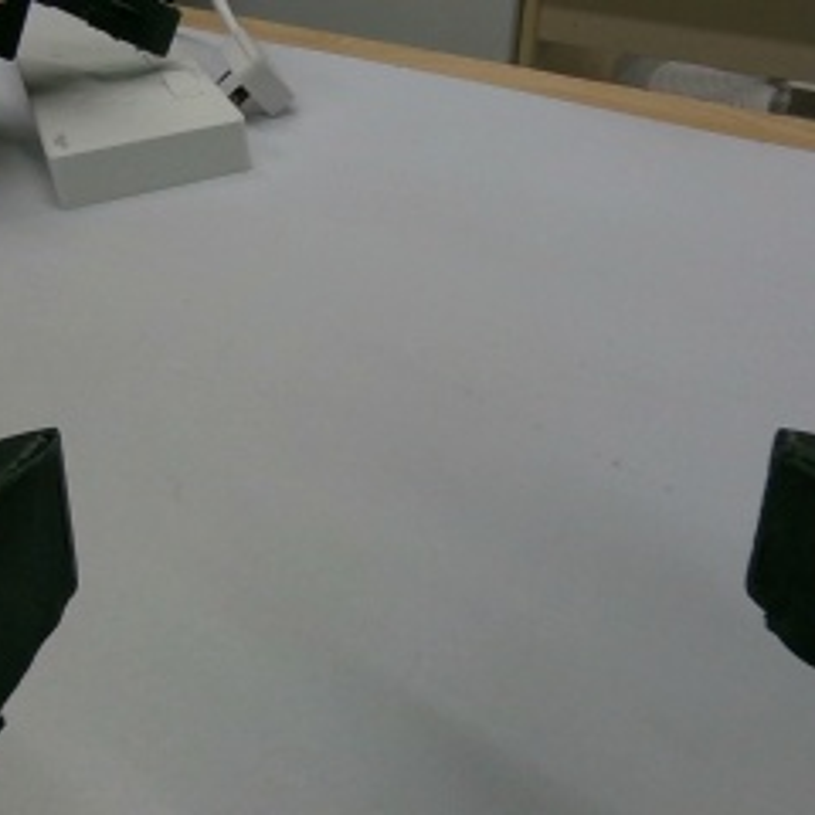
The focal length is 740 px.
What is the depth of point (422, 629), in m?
0.17
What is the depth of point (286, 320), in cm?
25.3
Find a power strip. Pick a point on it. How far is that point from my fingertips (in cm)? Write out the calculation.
Where the fingertips would meet: at (400, 450), depth ≈ 11.2 cm
Power strip: at (140, 123), depth ≈ 32.2 cm
Ahead = object depth - fingertip depth = 32.2 - 11.2 = 21.0 cm
Right of the fingertips ≈ -9.7 cm
Down from the fingertips ≈ -13.0 cm
Straight-line distance = √(ahead² + right² + down²) = √(21.0² + (-9.7)² + (-13.0)²) = 26.5 cm
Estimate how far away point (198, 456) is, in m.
0.21
